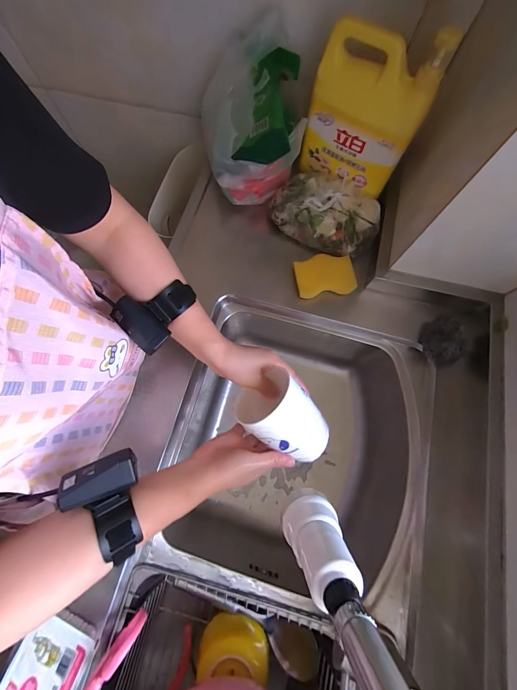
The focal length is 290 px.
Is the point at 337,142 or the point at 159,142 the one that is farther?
the point at 159,142

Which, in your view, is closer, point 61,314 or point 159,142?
point 61,314

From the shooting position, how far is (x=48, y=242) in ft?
0.757

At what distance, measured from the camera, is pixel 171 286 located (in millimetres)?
344

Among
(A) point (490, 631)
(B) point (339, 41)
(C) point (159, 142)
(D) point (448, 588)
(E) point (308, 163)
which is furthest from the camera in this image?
(C) point (159, 142)

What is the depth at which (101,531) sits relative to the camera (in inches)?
11.47

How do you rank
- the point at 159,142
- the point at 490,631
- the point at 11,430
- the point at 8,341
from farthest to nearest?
the point at 159,142
the point at 490,631
the point at 11,430
the point at 8,341

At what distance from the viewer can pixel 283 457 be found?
377 mm

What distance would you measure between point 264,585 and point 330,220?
1.886ft

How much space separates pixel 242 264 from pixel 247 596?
0.599 meters

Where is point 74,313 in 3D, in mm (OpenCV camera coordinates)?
(-154, -29, 237)

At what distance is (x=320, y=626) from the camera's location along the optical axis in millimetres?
453

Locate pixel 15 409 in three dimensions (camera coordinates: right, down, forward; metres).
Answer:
(-0.167, 0.041, 0.202)

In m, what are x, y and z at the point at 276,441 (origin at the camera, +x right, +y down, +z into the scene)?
(0.020, 0.108, 0.364)

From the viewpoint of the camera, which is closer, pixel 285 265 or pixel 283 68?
pixel 283 68

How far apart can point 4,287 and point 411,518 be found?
595 millimetres

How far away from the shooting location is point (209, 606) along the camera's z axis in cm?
53.6

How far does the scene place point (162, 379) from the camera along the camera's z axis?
0.565 meters

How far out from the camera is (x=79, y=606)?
43.7cm

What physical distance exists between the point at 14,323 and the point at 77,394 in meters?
0.098

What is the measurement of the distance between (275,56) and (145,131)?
41.8cm

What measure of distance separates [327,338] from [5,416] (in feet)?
1.575

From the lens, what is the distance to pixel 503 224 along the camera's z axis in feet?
1.149
